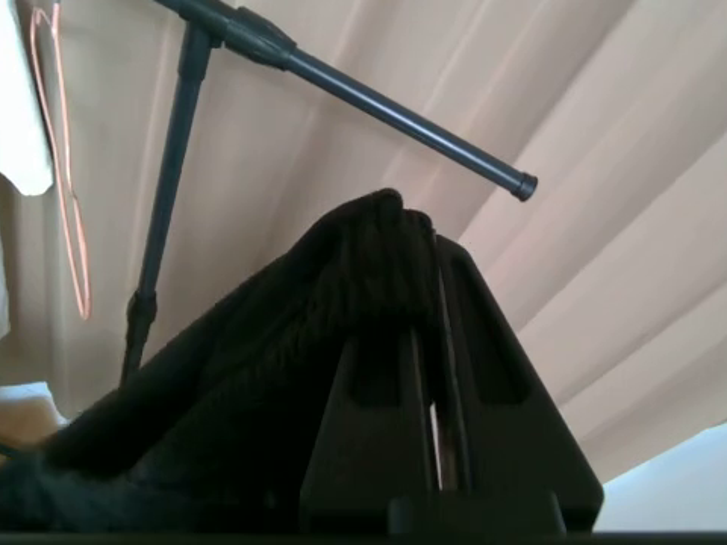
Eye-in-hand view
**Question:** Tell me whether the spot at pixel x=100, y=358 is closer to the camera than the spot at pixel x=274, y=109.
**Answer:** Nope

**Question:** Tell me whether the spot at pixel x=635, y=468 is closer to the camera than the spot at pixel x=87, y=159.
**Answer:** Nope

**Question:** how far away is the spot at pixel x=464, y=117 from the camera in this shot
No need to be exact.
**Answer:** 0.62 m

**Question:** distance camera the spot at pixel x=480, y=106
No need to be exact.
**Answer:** 0.61 m

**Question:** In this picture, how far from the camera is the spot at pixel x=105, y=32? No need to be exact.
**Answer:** 0.61 m

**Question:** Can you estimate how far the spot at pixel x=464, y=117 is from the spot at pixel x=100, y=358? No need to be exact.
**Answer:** 0.95 m

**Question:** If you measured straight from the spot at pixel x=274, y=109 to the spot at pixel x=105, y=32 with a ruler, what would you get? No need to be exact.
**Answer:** 0.22 m

